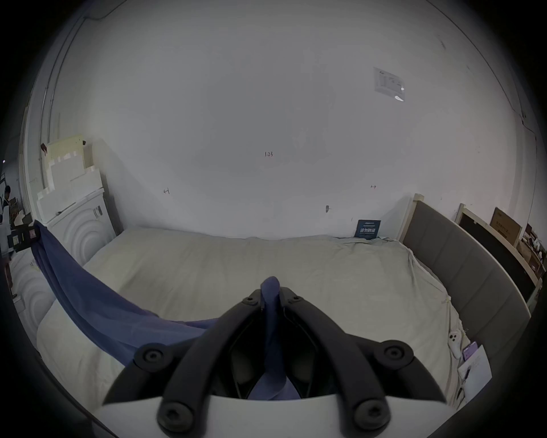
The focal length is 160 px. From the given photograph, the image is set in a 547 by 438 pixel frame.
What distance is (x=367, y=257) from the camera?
0.747 metres

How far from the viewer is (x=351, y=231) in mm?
954

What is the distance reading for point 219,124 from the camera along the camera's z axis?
70.7cm

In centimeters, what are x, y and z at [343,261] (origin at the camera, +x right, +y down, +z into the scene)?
(34.1, 20.7, 73.1)

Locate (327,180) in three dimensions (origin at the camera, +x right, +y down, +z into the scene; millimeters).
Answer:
(288, -207, 824)

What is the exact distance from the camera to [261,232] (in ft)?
3.175

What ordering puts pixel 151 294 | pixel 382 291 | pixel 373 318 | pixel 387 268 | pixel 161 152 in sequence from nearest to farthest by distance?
pixel 373 318
pixel 151 294
pixel 382 291
pixel 387 268
pixel 161 152

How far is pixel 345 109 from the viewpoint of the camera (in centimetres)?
65.1

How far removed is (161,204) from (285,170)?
2.696 feet

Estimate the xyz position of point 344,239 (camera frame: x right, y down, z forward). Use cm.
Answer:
(42.2, 11.9, 91.2)

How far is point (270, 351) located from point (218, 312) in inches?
19.66

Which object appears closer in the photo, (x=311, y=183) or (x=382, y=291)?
(x=382, y=291)

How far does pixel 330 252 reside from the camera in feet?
2.614

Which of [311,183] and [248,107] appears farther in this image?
[311,183]

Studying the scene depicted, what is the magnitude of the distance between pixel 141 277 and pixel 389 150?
1.442 m

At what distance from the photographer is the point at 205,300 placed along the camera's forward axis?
520 millimetres

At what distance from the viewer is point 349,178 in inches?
32.04

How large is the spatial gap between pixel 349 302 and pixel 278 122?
2.790ft

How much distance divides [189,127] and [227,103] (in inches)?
9.41

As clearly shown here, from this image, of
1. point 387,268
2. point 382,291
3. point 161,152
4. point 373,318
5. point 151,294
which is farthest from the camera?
point 161,152

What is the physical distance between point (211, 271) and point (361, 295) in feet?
2.104

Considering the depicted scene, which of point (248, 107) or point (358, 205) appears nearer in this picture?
point (248, 107)

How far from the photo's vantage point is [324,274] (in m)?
0.661
